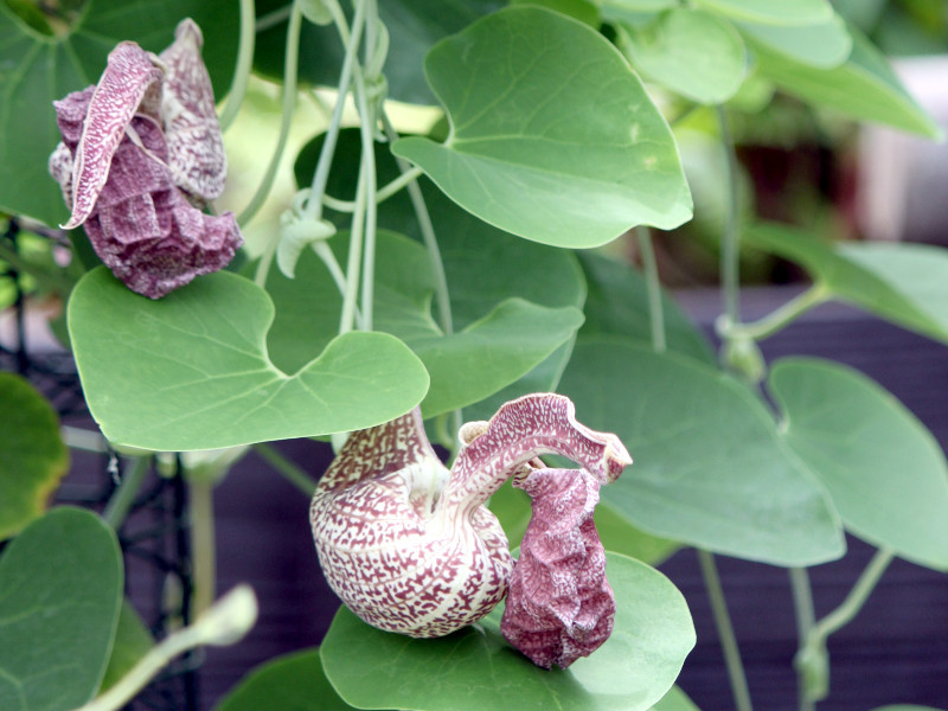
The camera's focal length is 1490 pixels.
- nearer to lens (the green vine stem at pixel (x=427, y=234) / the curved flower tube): the curved flower tube
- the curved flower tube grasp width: 1.6 inches
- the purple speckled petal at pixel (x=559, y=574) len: 1.4 inches
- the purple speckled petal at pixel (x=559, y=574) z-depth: 10.8 inches
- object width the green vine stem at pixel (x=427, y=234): 0.1 inches
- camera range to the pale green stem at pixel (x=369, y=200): 12.6 inches
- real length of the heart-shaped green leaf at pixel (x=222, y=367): 2.7 inches
